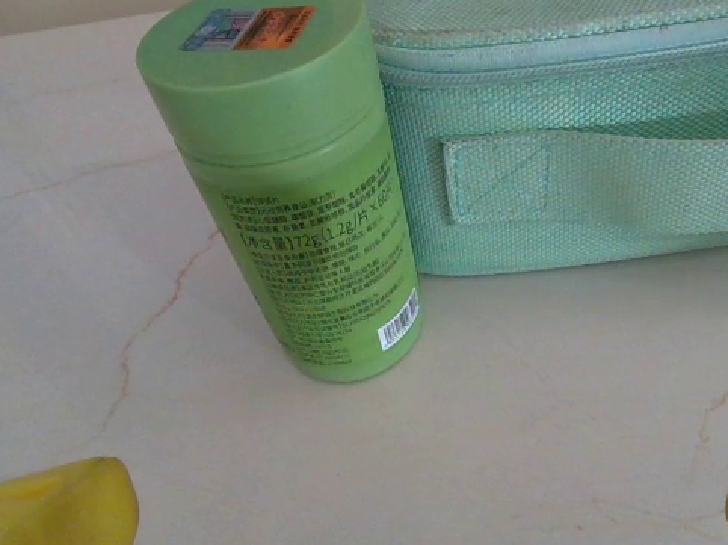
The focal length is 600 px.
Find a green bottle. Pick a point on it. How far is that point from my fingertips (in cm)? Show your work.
Where the fingertips would meet: at (429, 487), depth ≈ 9.4 cm
Green bottle: at (259, 71), depth ≈ 11.3 cm
Forward = object depth - fingertip depth = 11.3 - 9.4 = 1.9 cm
Right of the fingertips ≈ -3.2 cm
Down from the fingertips ≈ -7.2 cm
Distance = √(forward² + right² + down²) = √(1.9² + (-3.2)² + (-7.2)²) = 8.1 cm
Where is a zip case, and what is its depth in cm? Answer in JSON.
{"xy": [621, 82], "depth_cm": 14.7}
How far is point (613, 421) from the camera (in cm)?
16.8
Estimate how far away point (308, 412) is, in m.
0.183
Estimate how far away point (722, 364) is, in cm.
17.5
